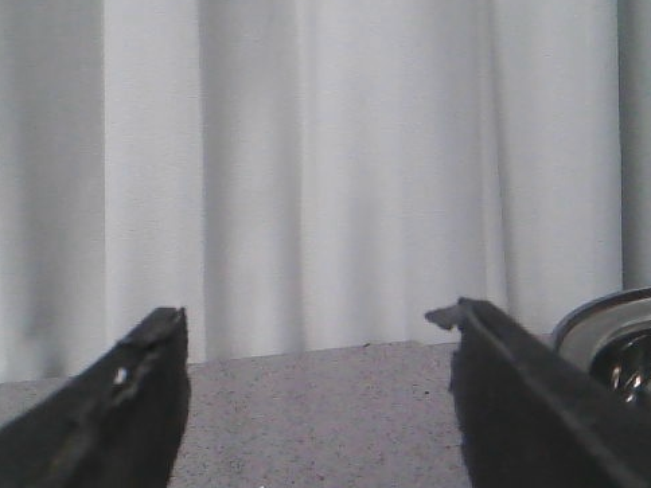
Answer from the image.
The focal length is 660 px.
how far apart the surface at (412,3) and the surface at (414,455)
The distance is about 370 mm.
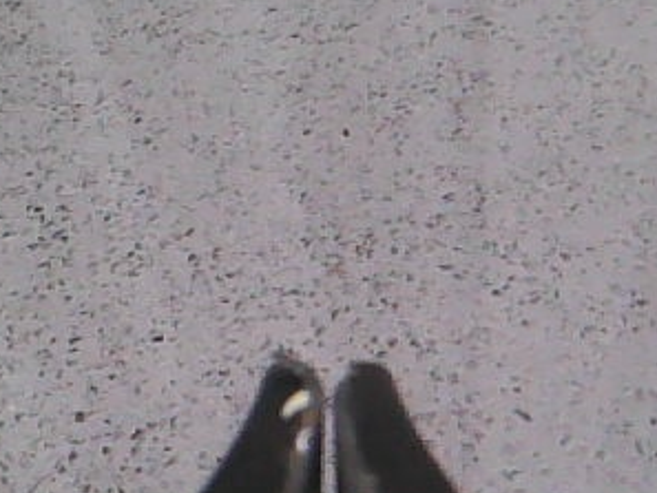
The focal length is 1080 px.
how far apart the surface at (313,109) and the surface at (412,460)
The distance is about 241 mm.
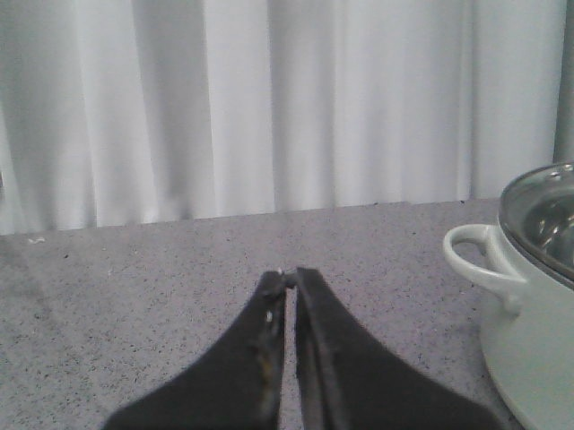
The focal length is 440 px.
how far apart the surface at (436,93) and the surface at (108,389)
The distance is about 517 mm.
